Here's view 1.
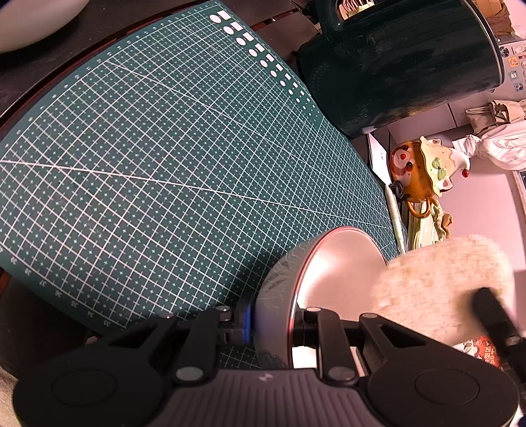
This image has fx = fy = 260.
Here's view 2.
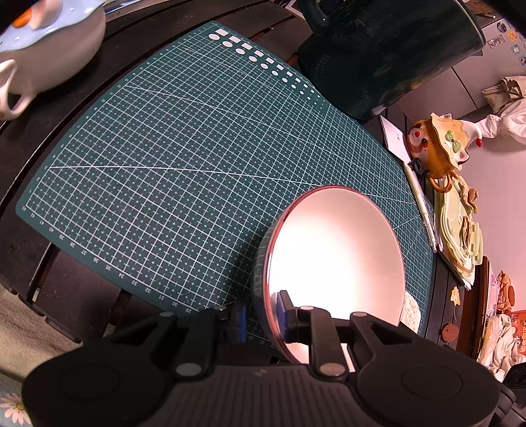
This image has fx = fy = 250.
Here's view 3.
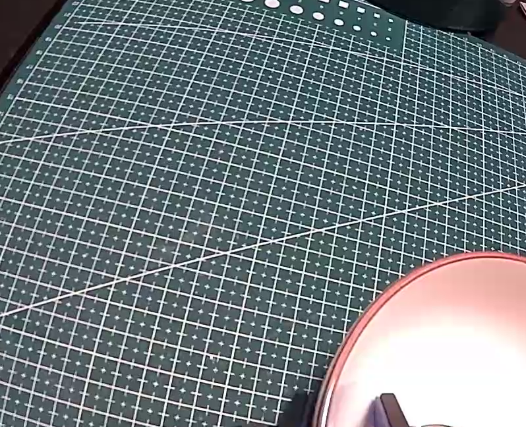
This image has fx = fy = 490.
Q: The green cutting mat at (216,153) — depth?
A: ~20.5 centimetres.
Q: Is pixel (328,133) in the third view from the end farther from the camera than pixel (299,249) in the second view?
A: Yes.
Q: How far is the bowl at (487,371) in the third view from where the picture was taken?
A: ~13.5 centimetres.
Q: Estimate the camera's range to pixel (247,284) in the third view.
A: ~18.1 centimetres.
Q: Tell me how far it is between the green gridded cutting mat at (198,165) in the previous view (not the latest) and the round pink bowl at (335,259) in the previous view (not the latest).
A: ~12.1 centimetres.
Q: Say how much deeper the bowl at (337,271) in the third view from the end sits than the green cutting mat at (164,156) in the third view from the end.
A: ~4.1 centimetres.
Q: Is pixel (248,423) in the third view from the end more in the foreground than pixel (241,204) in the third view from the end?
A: Yes.
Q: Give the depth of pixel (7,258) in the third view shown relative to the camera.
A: ~17.2 centimetres.
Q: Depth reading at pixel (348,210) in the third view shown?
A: ~20.1 centimetres.
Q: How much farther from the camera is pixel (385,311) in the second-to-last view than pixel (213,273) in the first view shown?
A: 2.3 centimetres.
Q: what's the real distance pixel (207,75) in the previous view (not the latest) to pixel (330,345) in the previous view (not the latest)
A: ~23.0 centimetres.
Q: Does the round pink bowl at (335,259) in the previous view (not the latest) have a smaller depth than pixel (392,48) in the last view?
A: Yes.
